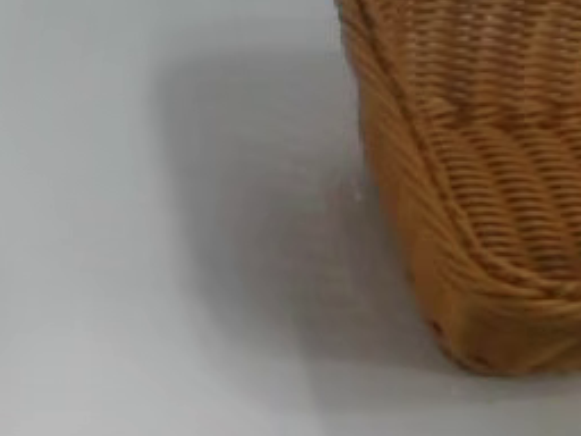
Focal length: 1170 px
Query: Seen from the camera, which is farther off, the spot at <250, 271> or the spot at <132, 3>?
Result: spot at <132, 3>
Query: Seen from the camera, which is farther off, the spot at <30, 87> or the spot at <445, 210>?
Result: spot at <30, 87>
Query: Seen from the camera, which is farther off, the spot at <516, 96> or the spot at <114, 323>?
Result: spot at <516, 96>
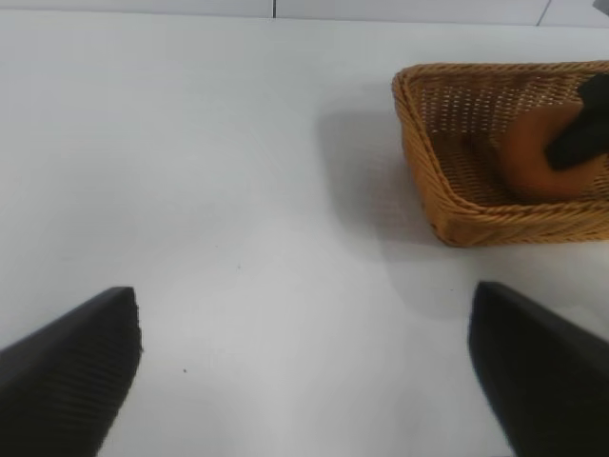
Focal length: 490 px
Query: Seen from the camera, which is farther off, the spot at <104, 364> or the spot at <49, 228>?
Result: spot at <49, 228>
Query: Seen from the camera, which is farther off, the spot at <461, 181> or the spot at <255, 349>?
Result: spot at <461, 181>
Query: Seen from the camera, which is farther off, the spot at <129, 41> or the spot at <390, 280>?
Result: spot at <129, 41>
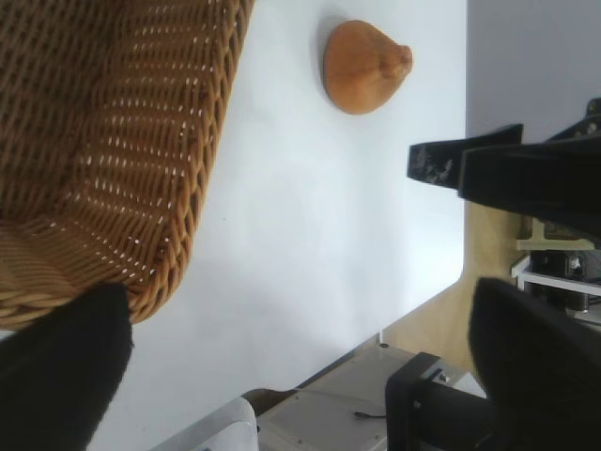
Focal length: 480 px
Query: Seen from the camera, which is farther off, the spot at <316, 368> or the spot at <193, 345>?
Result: spot at <316, 368>
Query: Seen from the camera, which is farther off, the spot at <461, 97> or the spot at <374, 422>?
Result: spot at <461, 97>
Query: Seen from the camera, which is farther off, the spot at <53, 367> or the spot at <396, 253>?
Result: spot at <396, 253>
